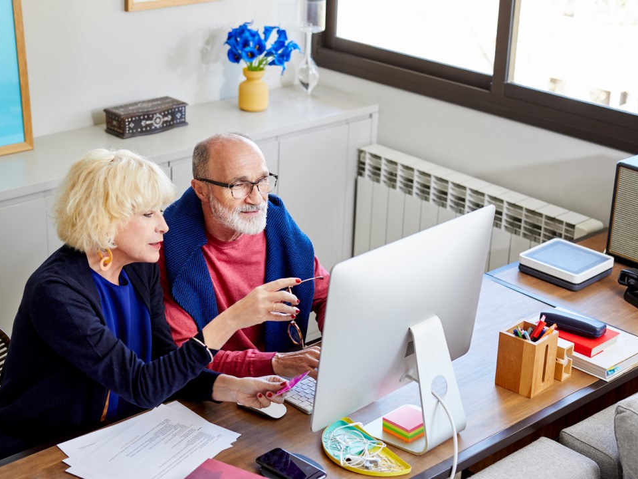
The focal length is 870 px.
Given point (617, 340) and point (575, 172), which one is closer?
point (617, 340)

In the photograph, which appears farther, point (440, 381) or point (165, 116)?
point (165, 116)

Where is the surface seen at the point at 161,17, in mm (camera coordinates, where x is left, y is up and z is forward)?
(647, 913, 3557)

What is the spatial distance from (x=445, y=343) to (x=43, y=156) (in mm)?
1866

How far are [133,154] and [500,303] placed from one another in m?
1.15

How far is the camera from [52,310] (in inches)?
74.9

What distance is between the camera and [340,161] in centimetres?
386

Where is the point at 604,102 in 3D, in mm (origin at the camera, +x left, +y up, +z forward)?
(-1032, 494, 3170)

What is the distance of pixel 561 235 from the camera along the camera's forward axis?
10.5 ft

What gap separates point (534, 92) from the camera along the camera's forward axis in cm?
331

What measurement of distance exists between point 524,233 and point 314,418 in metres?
1.82

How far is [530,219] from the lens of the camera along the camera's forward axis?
130 inches

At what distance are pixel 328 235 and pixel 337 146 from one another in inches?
16.7

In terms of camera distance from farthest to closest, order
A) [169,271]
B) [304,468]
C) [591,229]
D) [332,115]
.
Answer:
[332,115], [591,229], [169,271], [304,468]

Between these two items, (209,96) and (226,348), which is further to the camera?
(209,96)

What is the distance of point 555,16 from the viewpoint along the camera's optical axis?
3.23 meters

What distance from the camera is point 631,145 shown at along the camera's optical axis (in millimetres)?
3058

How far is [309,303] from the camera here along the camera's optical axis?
8.25 ft

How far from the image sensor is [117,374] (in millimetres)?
1893

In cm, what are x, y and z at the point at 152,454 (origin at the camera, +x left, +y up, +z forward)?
(35, -45, 181)

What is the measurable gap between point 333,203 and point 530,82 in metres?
1.02

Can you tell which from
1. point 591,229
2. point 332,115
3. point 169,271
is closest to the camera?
point 169,271

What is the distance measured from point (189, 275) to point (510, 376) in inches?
34.2
